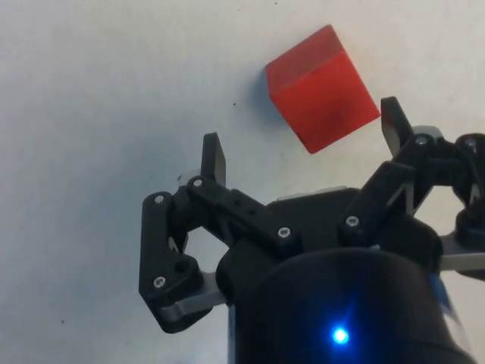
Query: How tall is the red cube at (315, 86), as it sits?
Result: 2.1 inches
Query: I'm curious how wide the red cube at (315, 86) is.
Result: 1.9 inches
